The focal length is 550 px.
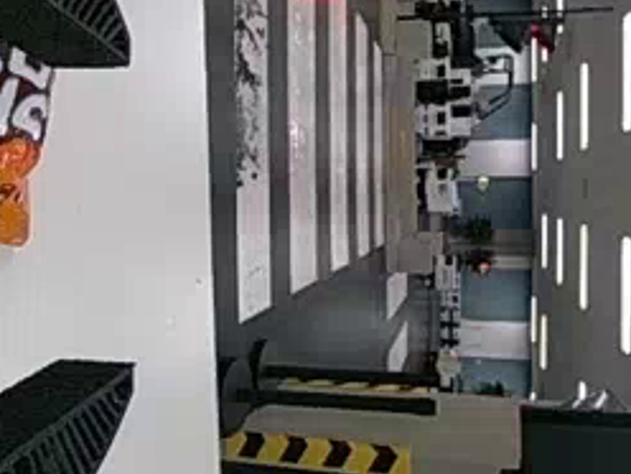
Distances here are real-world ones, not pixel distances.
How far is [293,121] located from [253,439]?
5.864 feet

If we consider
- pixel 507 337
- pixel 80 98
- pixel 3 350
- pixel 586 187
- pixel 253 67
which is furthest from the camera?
pixel 507 337

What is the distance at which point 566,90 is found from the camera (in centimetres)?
928.5

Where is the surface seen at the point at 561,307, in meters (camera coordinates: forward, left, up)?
(9.800, -4.412, -1.254)

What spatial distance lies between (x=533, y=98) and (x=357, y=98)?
28.999 feet

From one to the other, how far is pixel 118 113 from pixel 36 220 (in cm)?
12.8

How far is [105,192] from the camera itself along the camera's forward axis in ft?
1.505

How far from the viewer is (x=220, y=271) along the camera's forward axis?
2366mm

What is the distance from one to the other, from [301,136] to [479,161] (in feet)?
33.465

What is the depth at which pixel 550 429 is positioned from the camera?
147.3 cm

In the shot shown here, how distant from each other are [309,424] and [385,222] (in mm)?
4256

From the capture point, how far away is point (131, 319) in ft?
1.628

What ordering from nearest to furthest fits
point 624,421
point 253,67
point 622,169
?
point 624,421, point 253,67, point 622,169

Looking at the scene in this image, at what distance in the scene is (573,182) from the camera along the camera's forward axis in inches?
348.50

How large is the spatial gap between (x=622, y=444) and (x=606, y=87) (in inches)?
252.18

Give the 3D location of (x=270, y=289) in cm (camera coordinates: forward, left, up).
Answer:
(295.4, 23.2, -27.3)

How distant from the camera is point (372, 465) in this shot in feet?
7.403

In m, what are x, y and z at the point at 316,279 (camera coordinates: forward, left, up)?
(3.777, -0.013, -0.281)

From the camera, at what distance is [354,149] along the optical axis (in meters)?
4.936

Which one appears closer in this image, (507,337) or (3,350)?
(3,350)

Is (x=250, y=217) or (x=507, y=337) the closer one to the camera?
(x=250, y=217)

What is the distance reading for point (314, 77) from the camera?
144.42 inches

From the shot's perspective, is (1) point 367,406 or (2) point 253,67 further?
(2) point 253,67
